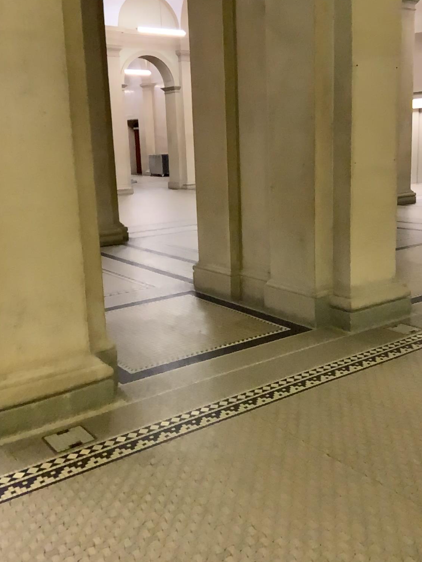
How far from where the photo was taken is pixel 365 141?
4381 mm

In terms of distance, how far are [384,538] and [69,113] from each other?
2414 mm

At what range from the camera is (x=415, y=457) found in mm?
2682

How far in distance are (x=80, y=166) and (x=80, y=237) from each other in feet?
1.24

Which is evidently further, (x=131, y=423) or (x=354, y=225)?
(x=354, y=225)

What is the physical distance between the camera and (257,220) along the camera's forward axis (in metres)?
4.97

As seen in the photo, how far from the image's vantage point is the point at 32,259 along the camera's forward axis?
3122mm

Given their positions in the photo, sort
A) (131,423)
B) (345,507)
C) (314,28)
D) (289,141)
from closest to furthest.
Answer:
(345,507) < (131,423) < (314,28) < (289,141)

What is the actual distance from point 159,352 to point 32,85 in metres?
1.97

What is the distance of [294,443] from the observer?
113 inches

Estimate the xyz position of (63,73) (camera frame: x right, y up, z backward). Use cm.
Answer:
(-75, 106, -302)

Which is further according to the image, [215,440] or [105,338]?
[105,338]

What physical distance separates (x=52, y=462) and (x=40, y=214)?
1222 millimetres

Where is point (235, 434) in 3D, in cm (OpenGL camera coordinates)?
(12, -75, -296)

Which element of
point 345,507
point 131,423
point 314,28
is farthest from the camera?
point 314,28

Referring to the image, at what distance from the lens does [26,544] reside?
2238 millimetres

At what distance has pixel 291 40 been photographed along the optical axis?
4.39 m

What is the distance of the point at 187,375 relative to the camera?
3749 millimetres

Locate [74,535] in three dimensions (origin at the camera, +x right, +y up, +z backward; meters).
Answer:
(-0.50, -0.94, -2.27)

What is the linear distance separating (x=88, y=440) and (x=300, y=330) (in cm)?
204

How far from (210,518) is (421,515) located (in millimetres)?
794

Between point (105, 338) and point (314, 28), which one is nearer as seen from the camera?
point (105, 338)

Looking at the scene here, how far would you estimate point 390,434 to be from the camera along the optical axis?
289cm
